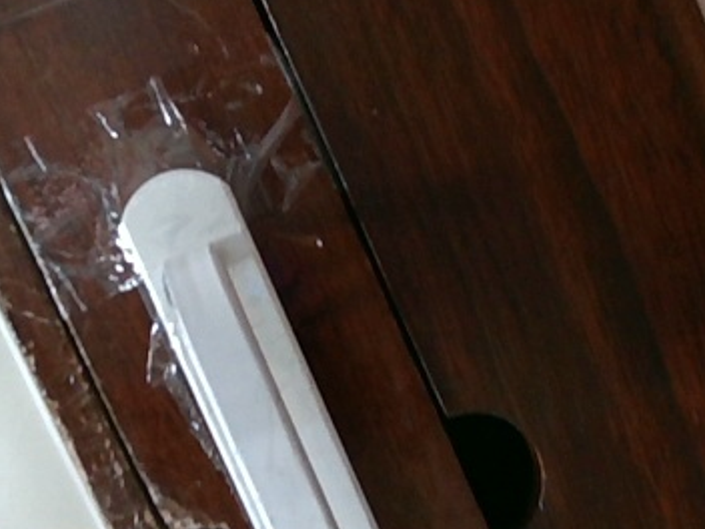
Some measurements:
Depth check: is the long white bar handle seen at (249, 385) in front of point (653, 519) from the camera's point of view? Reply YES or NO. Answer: YES
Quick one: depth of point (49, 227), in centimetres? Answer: 20.5 centimetres
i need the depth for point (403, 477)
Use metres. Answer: 0.217 metres
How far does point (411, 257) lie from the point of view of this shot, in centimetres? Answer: 21.7 centimetres
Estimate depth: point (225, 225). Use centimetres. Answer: 20.1 centimetres
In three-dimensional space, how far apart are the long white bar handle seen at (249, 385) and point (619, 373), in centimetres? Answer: 11.3 centimetres
